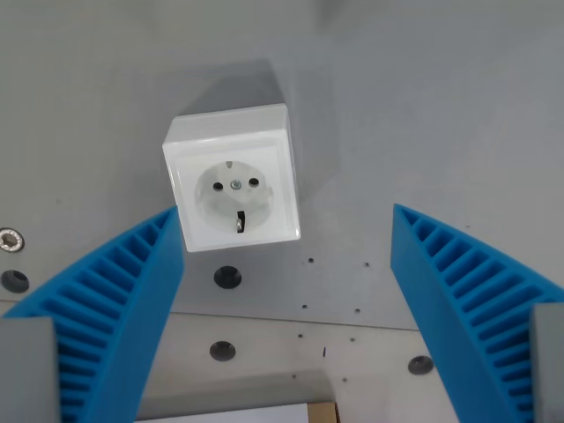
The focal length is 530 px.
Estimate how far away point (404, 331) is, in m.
0.368
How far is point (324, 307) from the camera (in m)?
0.358
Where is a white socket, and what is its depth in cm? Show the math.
Location: (230, 163)
Edges: (223, 112), (239, 245)
Size in pixels = √((239 - 223)² + (245 - 112)²) = 134 px
Real size ≈ 7.3 cm
Depth = focal length · real size / size in pixels = 530 · 7.3 / 134 = 28.9 cm
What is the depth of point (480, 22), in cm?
27.9
